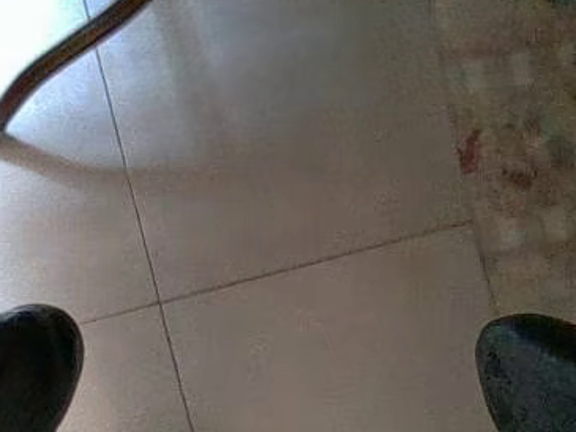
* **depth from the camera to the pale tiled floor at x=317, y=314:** 0.641 m.
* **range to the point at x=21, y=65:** 0.647 m.
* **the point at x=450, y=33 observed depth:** 0.712 m.
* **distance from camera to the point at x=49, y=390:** 0.085 m.
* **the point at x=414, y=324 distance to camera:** 0.653 m.
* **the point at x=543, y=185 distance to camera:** 0.697 m.
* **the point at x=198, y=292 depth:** 0.629 m.
